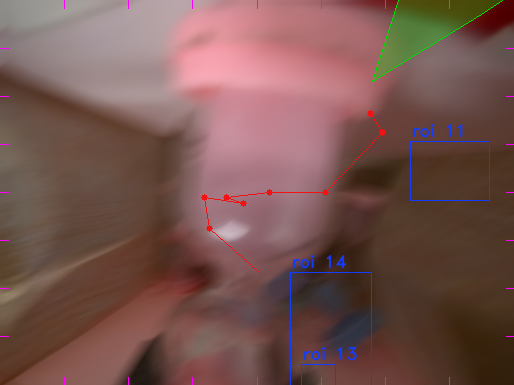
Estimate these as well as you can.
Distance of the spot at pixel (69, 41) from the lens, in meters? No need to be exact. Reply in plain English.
Seen from the camera, the spot at pixel (69, 41) lies at a depth of 0.07 m.
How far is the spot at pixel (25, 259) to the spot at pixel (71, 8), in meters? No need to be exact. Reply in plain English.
The direct distance between the spot at pixel (25, 259) and the spot at pixel (71, 8) works out to 0.10 m.
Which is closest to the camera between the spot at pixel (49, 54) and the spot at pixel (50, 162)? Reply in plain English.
Looking at the spot at pixel (49, 54) and the spot at pixel (50, 162), what sits nearer the lens is the spot at pixel (49, 54).
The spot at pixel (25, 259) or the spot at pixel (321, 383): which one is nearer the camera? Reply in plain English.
In the comparison between the spot at pixel (25, 259) and the spot at pixel (321, 383), the closer to the camera is the spot at pixel (25, 259).
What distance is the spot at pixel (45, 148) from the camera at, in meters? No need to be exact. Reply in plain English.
The spot at pixel (45, 148) has a depth from the camera of 0.10 m.
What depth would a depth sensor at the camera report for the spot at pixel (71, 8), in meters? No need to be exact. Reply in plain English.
In this image, the depth of the spot at pixel (71, 8) is roughly 0.06 m.
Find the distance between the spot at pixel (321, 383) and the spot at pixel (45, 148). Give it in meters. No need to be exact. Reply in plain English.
Between the spot at pixel (321, 383) and the spot at pixel (45, 148), the distance is 0.20 m.
